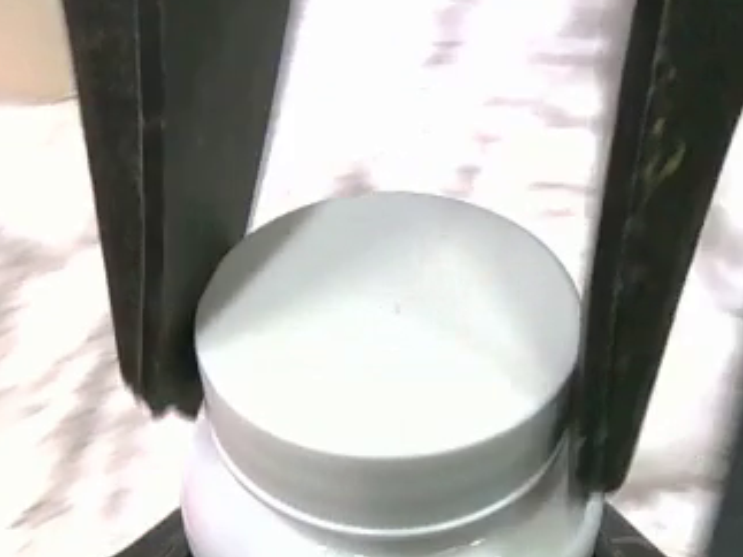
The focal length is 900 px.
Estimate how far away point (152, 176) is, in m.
0.08
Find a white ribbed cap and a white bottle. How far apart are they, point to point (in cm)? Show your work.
White ribbed cap: pixel (387, 337), depth ≈ 8.5 cm
White bottle: pixel (387, 521), depth ≈ 8.3 cm
Offset in the image plane ≈ 1.7 cm
Depth offset = 8.5 - 8.3 = 0.2 cm
Distance = √(offset in the image plane² + depth offset²) = √(1.7² + 0.2²) = 1.7 cm
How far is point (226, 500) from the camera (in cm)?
9.4
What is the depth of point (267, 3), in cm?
8.8
